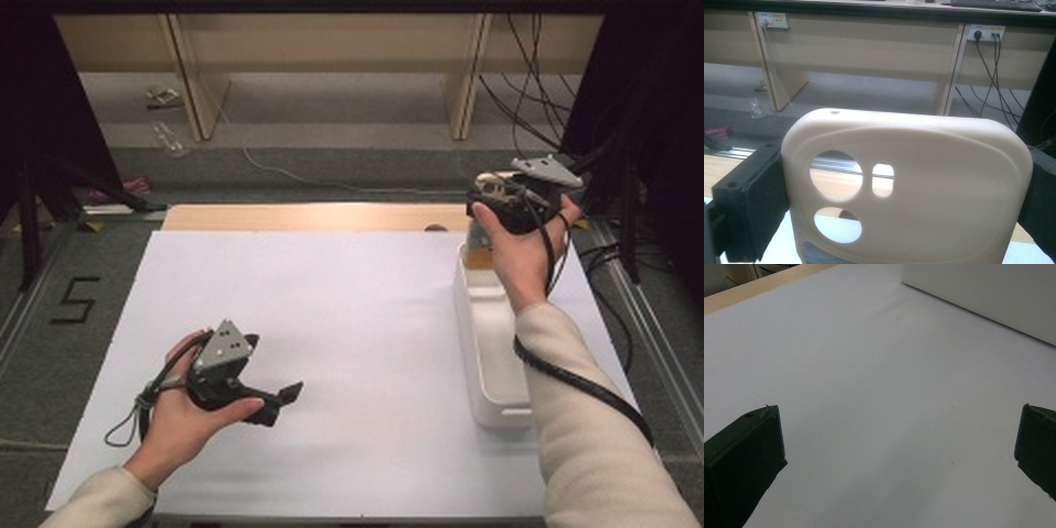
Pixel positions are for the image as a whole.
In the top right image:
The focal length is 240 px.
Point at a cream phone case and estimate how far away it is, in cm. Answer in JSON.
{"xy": [925, 186], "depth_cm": 7.6}
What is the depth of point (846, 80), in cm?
226.6
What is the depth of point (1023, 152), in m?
0.072
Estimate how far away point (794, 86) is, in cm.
193.7
